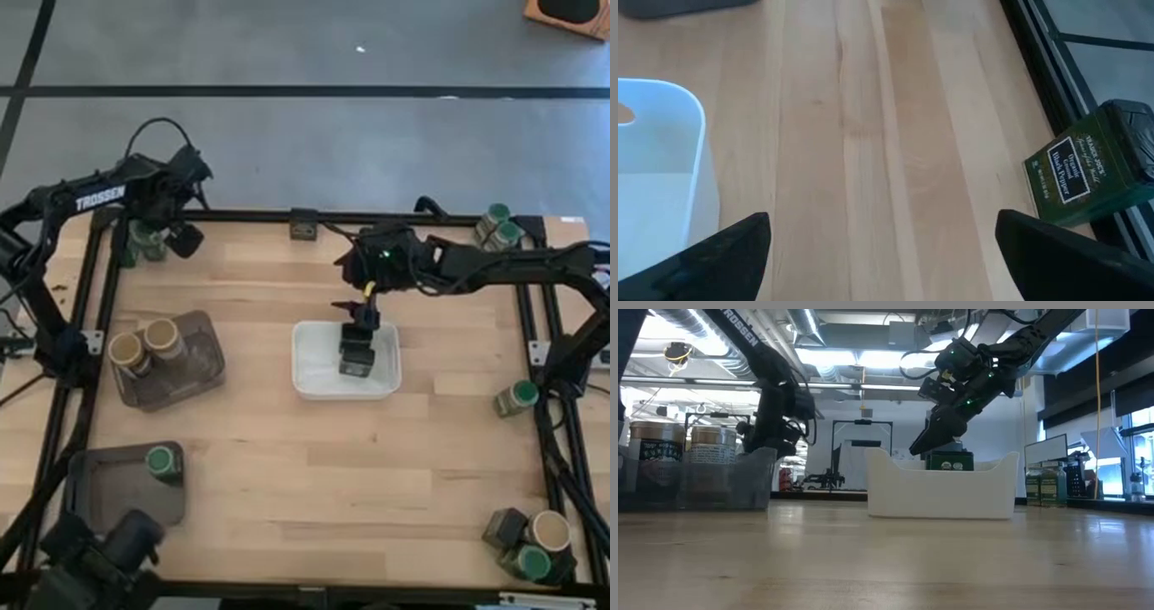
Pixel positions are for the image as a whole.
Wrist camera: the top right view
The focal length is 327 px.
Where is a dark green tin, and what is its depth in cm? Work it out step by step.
Location: (1095, 160)
Edge pixels: (1083, 118), (1115, 212)
Apparent span = √((1115 - 1083)² + (212 - 118)²) = 99 px
Actual span ≈ 6.4 cm
Distance from the camera = focal length · actual span / apparent span = 327 · 6.4 / 99 = 21.1 cm
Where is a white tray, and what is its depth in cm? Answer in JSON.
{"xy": [619, 186], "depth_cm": 19.9}
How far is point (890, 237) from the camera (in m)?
0.219
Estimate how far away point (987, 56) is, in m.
0.324
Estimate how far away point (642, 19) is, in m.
0.264
